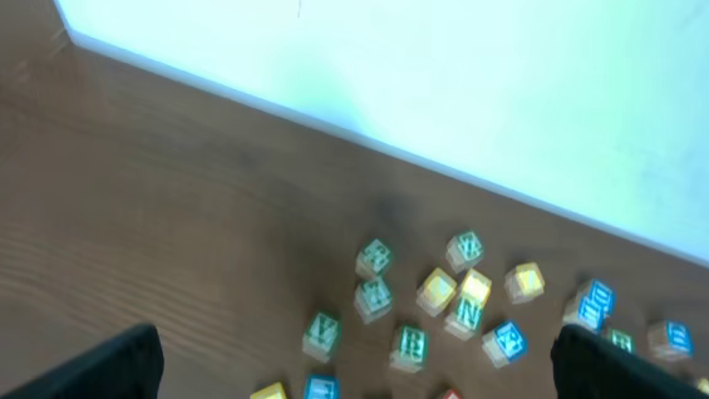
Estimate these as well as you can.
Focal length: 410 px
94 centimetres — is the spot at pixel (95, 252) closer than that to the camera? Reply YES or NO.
YES
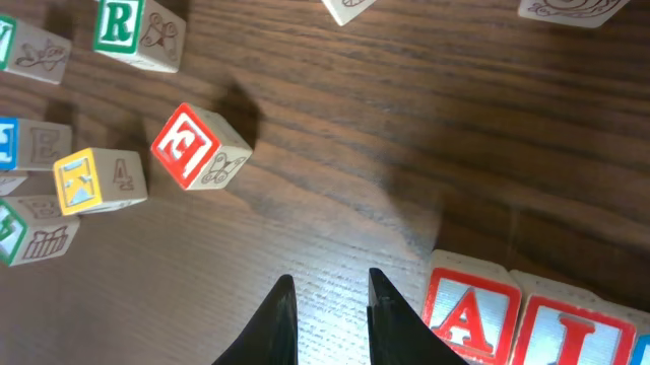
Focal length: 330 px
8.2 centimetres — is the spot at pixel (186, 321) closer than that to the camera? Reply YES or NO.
NO
